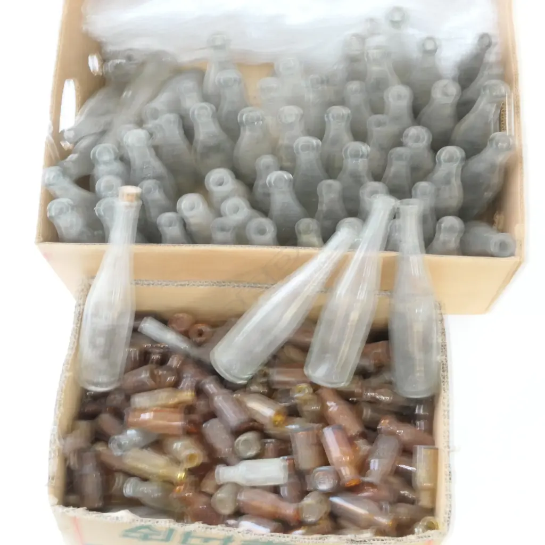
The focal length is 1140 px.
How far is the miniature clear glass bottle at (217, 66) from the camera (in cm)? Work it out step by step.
Edge pixels: (224, 35), (215, 106)
Physical span ≈ 7.7 cm
Span in the image = √((224 - 215)² + (106 - 35)²) = 72 px
Depth = focal length · physical span / span in the image = 1140 · 7.7 / 72 = 121.9 cm
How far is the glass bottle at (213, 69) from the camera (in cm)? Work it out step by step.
Edge pixels: (223, 34), (215, 106)
Physical span ≈ 7.7 cm
Span in the image = √((223 - 215)² + (106 - 34)²) = 72 px
Depth = focal length · physical span / span in the image = 1140 · 7.7 / 72 = 121.9 cm
